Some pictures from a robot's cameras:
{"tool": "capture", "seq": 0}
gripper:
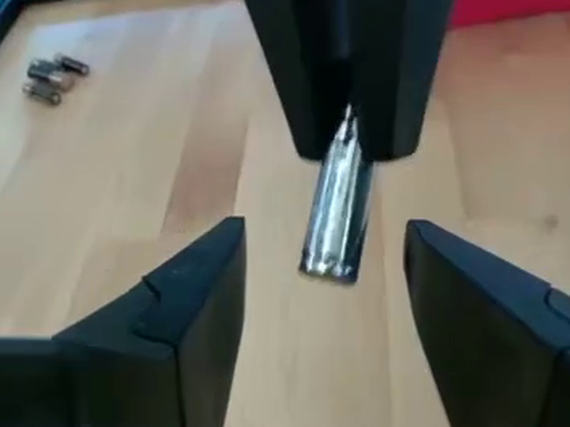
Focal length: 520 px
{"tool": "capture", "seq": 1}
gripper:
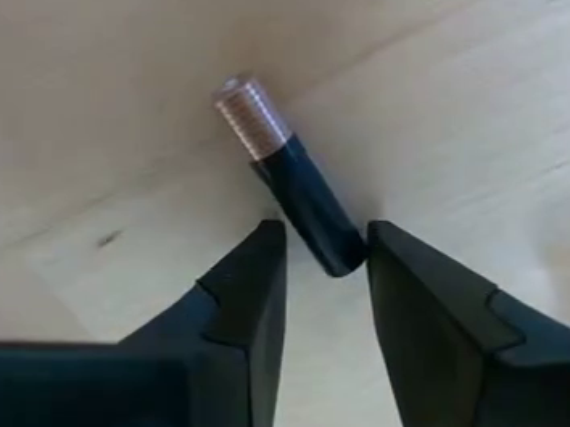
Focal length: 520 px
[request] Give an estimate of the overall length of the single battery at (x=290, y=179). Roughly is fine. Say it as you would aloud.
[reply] two inches
